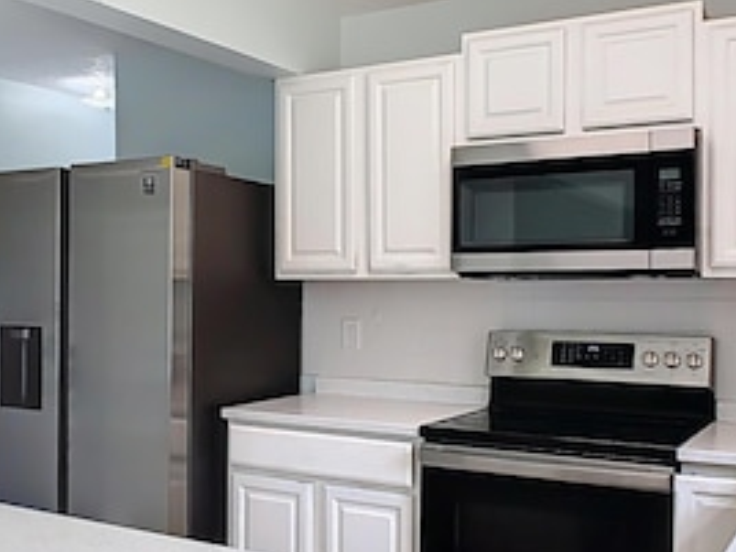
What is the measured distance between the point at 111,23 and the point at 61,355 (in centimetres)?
118

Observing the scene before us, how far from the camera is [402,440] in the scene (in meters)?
2.81

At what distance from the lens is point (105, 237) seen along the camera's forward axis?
3156 millimetres

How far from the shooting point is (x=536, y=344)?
10.6 ft

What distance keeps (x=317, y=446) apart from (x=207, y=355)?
50 centimetres

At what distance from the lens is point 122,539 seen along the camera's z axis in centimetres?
144

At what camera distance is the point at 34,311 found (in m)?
3.29

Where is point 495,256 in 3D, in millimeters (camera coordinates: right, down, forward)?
(389, -57, 2944)

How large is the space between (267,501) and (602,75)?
5.49 feet

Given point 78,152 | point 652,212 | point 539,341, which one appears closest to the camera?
point 652,212

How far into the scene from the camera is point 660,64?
2.80m

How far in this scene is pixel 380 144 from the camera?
3221mm

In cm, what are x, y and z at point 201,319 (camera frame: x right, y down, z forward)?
(-55, 15, 310)

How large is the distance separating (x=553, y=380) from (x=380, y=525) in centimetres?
79

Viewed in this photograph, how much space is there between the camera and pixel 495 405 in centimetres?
326

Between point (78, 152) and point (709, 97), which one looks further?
point (78, 152)

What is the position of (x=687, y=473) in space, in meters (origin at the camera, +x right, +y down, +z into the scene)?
(0.80, 0.50, 2.40)

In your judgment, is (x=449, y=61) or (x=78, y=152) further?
(x=78, y=152)

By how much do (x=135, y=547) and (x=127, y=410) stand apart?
1766mm

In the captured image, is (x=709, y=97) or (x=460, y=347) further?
(x=460, y=347)

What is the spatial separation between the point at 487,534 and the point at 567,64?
141 centimetres

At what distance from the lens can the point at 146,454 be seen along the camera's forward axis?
305cm

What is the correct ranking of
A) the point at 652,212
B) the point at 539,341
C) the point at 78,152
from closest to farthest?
the point at 652,212 → the point at 539,341 → the point at 78,152
